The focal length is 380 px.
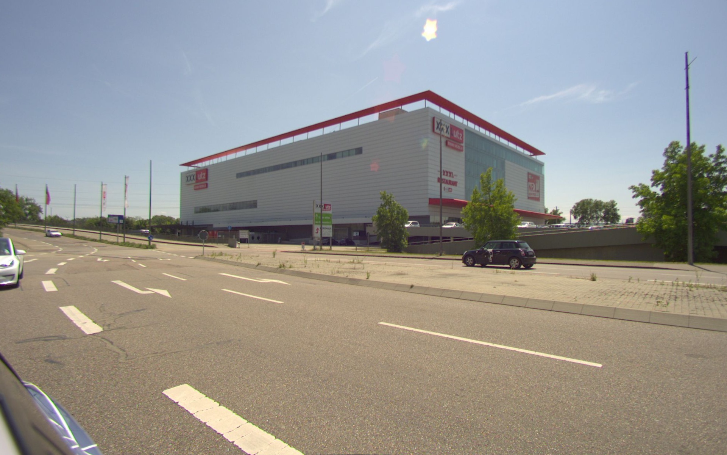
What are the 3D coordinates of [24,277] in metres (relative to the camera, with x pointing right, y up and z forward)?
(-12.10, -1.81, 13.71)

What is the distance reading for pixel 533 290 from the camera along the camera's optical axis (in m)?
8.58

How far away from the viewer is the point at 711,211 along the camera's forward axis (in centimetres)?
2305

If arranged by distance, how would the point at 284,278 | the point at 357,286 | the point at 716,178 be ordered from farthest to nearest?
1. the point at 716,178
2. the point at 284,278
3. the point at 357,286

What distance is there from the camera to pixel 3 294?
9.75 m

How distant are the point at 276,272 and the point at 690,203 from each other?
2247 centimetres

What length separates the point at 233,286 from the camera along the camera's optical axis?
36.2 ft

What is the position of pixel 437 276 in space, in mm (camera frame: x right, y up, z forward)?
(2545, -1563, 12057)

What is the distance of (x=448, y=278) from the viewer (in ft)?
38.1

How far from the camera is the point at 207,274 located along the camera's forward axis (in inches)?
581

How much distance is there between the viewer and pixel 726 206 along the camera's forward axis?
23.4 m

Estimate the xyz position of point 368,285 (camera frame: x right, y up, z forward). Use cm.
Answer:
(31, -166, 1087)

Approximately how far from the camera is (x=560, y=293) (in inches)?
318

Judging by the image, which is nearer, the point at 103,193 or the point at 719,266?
the point at 719,266

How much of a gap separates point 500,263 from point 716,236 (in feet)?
52.6

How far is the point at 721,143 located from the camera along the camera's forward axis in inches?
943

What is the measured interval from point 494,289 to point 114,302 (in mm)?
8605

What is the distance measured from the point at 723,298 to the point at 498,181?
2768 cm

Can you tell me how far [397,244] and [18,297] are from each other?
111 feet

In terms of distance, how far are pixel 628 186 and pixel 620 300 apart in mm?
23904

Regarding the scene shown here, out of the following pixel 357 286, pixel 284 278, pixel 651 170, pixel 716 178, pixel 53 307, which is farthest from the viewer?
pixel 651 170

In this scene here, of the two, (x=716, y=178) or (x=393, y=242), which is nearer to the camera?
(x=716, y=178)

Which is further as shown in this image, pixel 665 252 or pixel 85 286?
pixel 665 252
